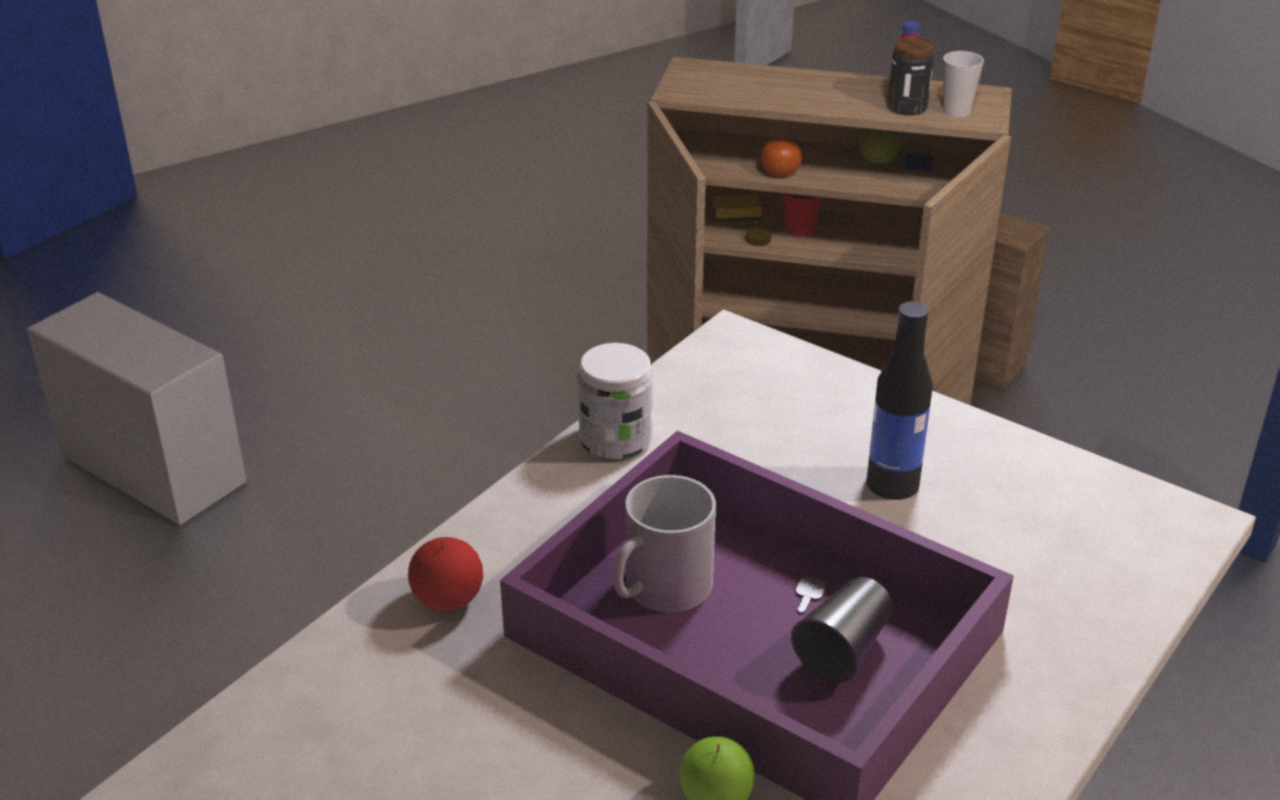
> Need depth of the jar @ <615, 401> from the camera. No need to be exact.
1.7 m.
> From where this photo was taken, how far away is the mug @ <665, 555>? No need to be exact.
1.5 m.
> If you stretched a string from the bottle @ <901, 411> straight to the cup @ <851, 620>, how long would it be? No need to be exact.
0.3 m.
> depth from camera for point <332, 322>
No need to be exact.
3.7 m.
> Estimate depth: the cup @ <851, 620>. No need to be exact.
1.5 m.
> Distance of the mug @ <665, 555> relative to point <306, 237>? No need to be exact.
2.7 m.
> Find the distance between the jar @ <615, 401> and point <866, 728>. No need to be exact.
0.5 m.
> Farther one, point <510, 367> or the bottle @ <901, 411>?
Point <510, 367>.
